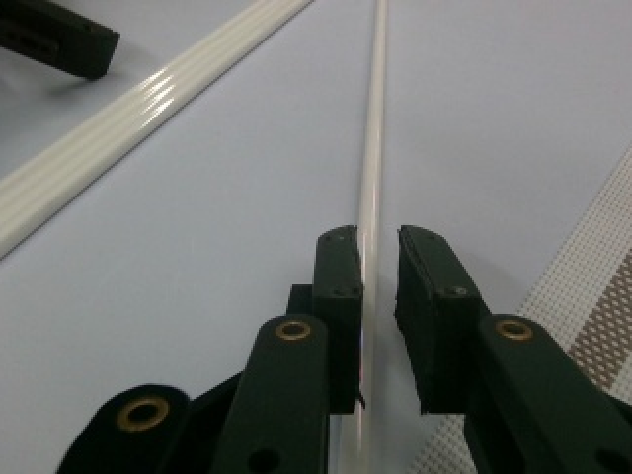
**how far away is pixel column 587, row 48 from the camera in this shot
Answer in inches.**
around 6.0 in

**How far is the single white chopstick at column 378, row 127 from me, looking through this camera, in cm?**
around 14.7 cm

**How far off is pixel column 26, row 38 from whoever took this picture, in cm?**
around 16.5 cm

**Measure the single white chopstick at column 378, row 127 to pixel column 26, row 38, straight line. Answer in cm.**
around 13.5 cm

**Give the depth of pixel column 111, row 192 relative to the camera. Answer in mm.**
around 154 mm

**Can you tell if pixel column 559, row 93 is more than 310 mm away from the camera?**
no

